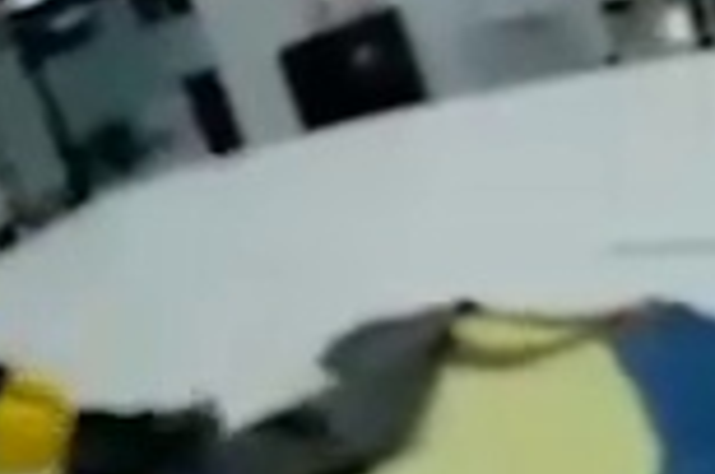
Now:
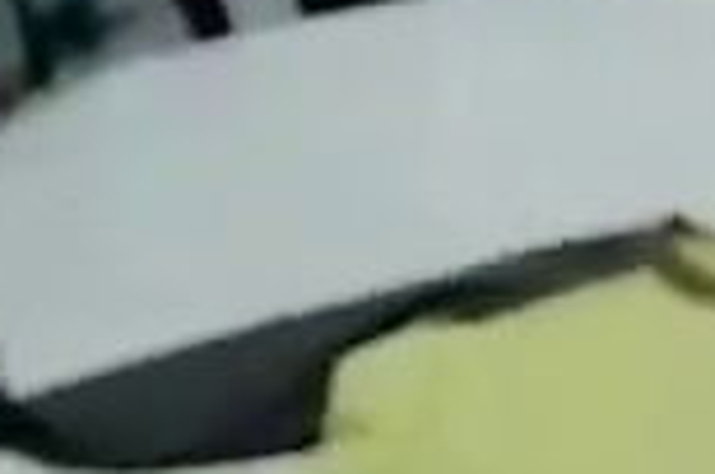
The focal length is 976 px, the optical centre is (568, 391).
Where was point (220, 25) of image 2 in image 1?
[232, 143]
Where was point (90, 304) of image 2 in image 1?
hidden
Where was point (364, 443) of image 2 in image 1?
out of view
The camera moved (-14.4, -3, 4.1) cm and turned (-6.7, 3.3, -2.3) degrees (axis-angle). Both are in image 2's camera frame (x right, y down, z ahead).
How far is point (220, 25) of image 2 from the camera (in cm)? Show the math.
In image 1: (232, 143)
Lens distortion: too large to triangulate
Depth: about 328.5 cm
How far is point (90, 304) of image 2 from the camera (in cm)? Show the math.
In image 1: hidden, so can't triangulate
Depth: about 65.3 cm
